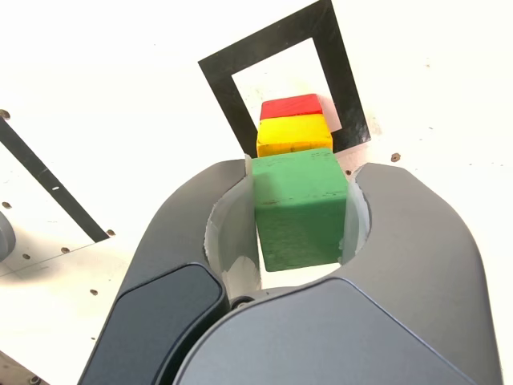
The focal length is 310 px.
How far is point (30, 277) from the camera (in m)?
0.362
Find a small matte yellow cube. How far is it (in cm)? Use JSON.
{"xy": [289, 134], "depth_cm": 17.5}
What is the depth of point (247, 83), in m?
0.227
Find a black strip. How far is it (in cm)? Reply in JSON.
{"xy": [91, 228], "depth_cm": 31.4}
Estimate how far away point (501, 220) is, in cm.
27.7
